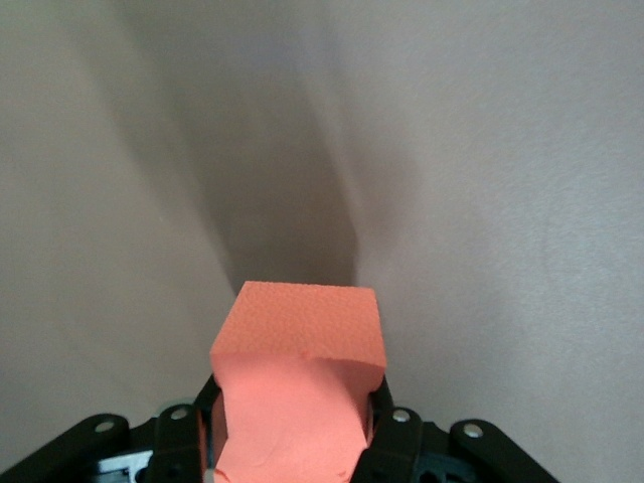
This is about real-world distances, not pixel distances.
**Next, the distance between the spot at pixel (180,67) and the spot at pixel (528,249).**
Estimated: 18.5 centimeters.

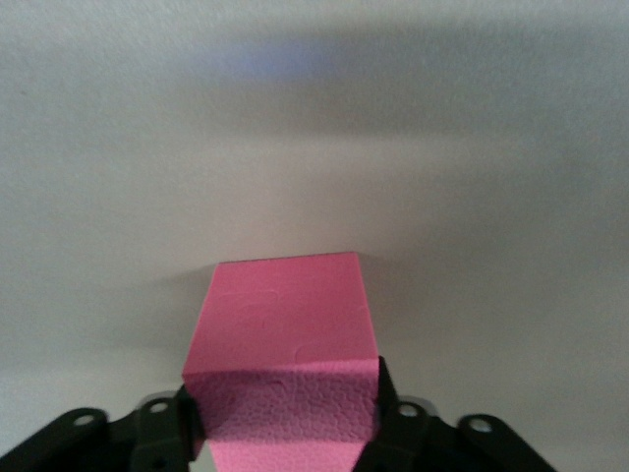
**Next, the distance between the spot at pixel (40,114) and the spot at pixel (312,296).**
Estimated: 11.3 centimeters.

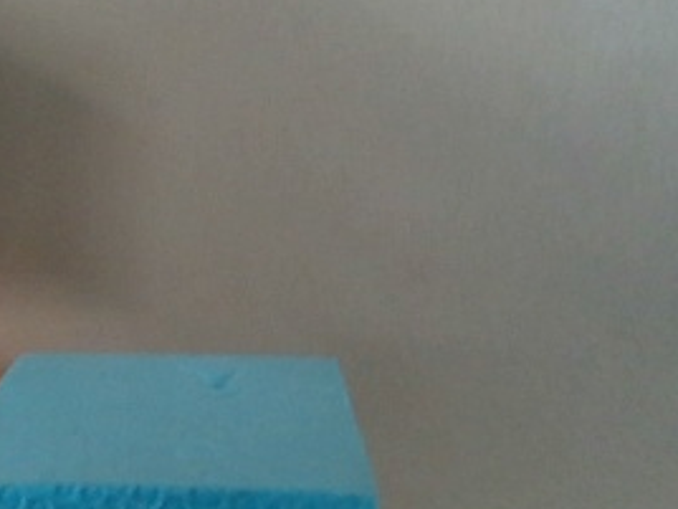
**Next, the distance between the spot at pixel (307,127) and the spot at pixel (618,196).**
Estimated: 9.6 centimeters.

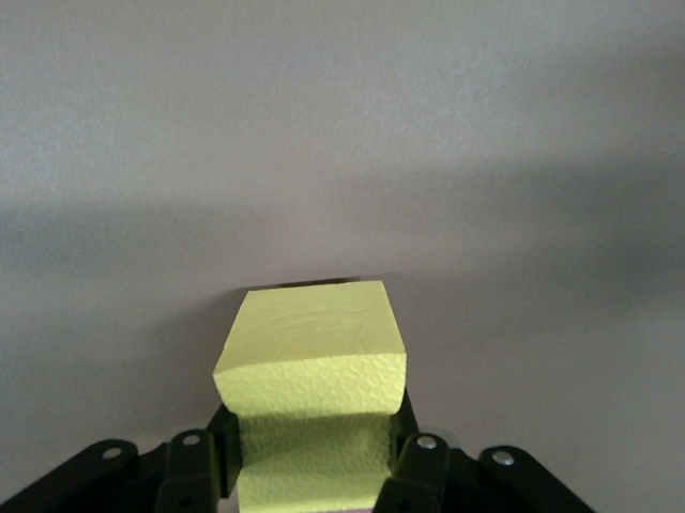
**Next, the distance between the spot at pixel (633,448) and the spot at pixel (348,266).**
Estimated: 20.8 centimeters.

